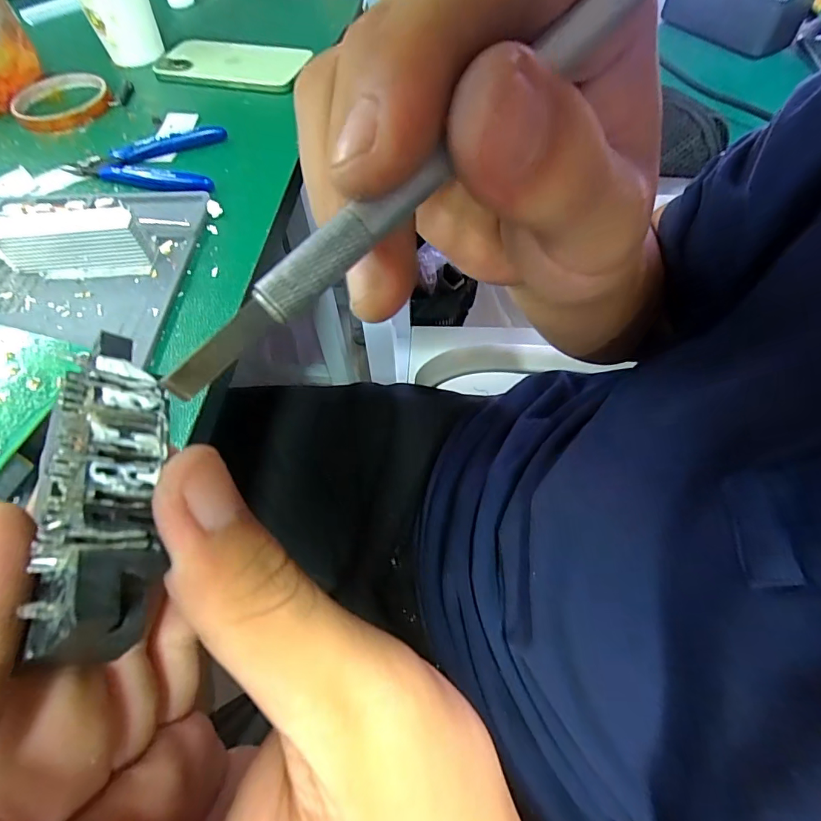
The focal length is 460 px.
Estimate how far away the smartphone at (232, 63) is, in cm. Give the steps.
Opposite edges: (158, 59), (299, 72)
Physical size parallel to the image plane ≈ 13.6 cm
Size in pixels = √((299 − 158)² + (72 − 59)²) = 142 px
Depth = focal length × physical size ÷ size in pixels = 460 × 13.6 ÷ 142 = 44.1 cm
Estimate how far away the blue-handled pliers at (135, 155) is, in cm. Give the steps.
Opposite edges: (62, 168), (227, 135)
Physical size parallel to the image plane ≈ 12.9 cm
Size in pixels = √((227 − 62)² + (168 − 135)²) = 168 px
Depth = focal length × physical size ÷ size in pixels = 460 × 12.9 ÷ 168 = 35.3 cm
